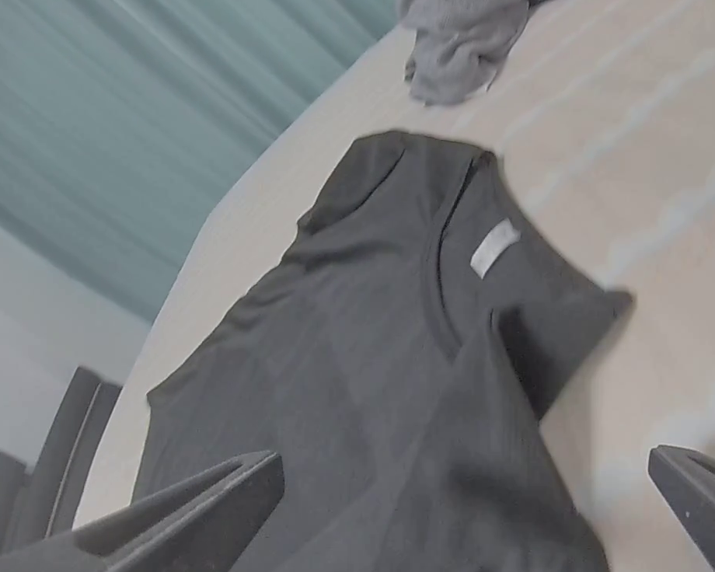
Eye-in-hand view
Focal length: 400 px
> Now determine: point <669, 64> or point <629, 371>, which is farther from the camera?
[1] point <669, 64>
[2] point <629, 371>
[1]
> From where this photo was taken, how far away is point <158, 78>?
[1] 293.3 centimeters
[2] 155.7 centimeters
[3] 552.6 centimeters
[4] 1041.1 centimeters
[2]
> I'm wondering how far point <624, 508> is from point <401, 459>.
[1] 4.9 centimeters
[2] 10.7 centimeters
[2]
